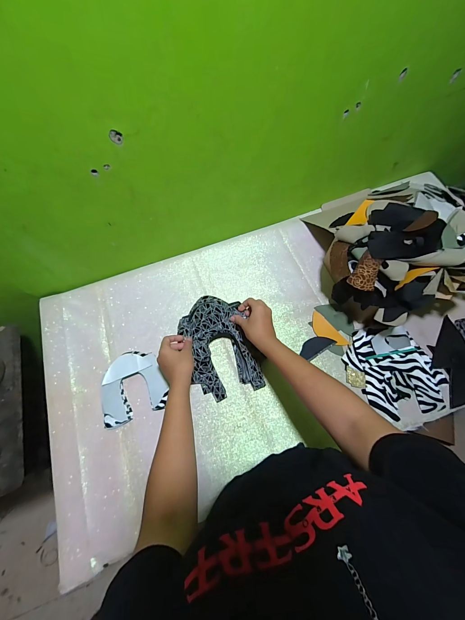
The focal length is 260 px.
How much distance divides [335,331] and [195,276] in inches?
15.14

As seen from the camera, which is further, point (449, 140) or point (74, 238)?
point (449, 140)

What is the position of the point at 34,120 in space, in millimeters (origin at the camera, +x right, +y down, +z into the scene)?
(-284, -273, 375)

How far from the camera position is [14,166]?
41.7 centimetres

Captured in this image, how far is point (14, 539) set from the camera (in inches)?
42.14

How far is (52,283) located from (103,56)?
525 mm

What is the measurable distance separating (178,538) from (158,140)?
0.579 meters

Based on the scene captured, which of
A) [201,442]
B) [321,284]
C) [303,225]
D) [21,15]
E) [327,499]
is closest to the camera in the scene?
[327,499]

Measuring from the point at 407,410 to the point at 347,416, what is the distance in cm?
30.2

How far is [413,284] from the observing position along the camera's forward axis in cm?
50.7

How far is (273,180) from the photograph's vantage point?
63.5 centimetres

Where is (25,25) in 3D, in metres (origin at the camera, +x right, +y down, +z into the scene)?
(-0.236, -0.324, 0.297)

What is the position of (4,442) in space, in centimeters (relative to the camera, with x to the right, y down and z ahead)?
(-49.3, 28.6, 56.4)

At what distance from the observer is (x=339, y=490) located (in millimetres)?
219

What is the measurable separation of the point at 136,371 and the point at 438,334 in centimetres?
70.8

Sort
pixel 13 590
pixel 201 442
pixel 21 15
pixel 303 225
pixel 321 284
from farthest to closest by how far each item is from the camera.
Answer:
1. pixel 13 590
2. pixel 303 225
3. pixel 321 284
4. pixel 201 442
5. pixel 21 15

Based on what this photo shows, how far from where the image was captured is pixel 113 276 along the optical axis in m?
0.716

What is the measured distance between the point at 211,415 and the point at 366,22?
0.747 meters

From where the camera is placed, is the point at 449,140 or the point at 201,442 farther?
the point at 449,140

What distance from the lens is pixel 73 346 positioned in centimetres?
63.6

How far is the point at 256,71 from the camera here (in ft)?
1.361

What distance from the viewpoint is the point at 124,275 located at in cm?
71.8

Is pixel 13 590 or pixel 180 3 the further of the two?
pixel 13 590
